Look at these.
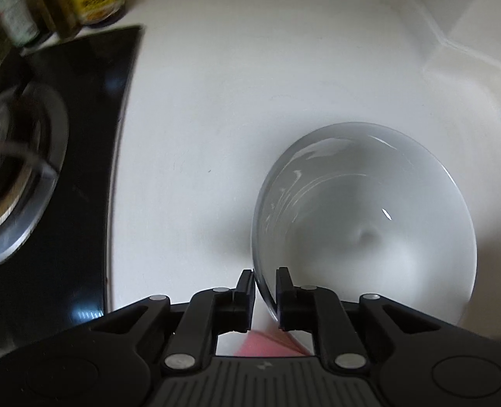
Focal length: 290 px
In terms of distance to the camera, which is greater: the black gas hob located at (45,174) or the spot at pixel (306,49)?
The spot at pixel (306,49).
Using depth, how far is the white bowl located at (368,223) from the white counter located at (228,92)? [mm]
Approx. 195 mm.
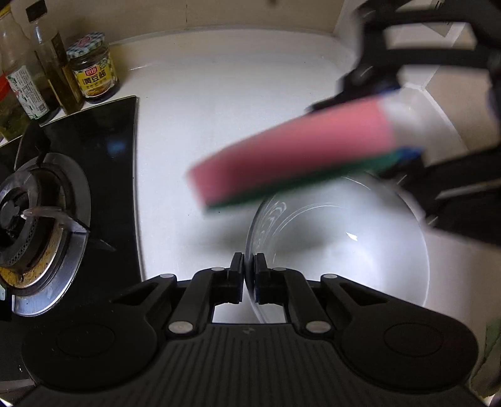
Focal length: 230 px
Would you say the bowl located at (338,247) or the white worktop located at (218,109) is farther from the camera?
The white worktop.
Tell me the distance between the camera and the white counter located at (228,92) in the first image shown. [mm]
Approx. 293 mm.
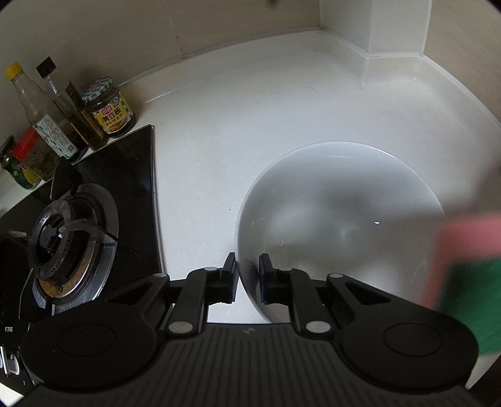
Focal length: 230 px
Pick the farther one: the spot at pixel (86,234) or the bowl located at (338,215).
The spot at pixel (86,234).
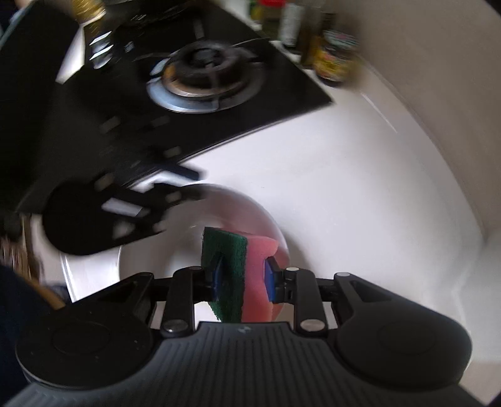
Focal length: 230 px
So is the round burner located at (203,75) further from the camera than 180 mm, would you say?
Yes.
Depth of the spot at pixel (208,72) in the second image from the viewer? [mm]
Approx. 326 mm.
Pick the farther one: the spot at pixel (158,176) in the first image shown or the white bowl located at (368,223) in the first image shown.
The spot at pixel (158,176) in the first image shown.
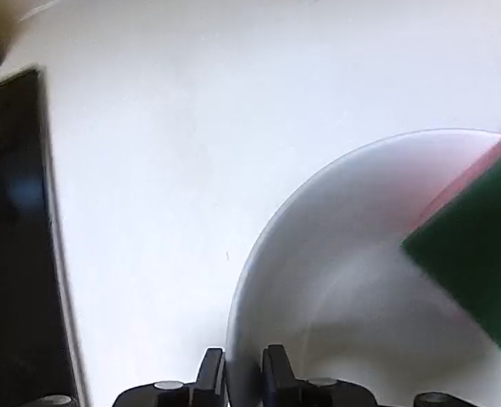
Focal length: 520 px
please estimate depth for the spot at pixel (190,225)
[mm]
Approx. 263 mm.
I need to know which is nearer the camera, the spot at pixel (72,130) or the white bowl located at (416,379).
The white bowl located at (416,379).
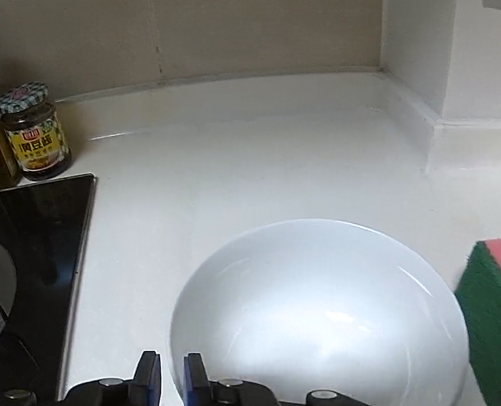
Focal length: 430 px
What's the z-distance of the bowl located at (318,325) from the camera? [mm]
Approx. 263 mm.
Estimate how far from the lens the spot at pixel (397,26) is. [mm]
Approx. 463 mm.
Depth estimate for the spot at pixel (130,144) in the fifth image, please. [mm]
Approx. 300 mm.
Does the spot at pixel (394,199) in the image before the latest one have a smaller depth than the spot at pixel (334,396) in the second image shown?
No.
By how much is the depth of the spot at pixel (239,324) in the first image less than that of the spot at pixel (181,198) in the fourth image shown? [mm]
76 mm.
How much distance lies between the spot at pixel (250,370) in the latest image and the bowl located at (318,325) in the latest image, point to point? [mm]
Approx. 51 mm.
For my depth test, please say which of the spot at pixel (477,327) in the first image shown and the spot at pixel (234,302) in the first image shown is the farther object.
The spot at pixel (477,327) in the first image shown.
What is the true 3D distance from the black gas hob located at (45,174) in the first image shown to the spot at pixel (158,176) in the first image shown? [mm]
Approx. 128 mm.
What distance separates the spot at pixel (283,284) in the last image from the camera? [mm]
Approx. 265 mm.
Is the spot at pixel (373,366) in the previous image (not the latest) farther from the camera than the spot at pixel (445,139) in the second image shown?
No.
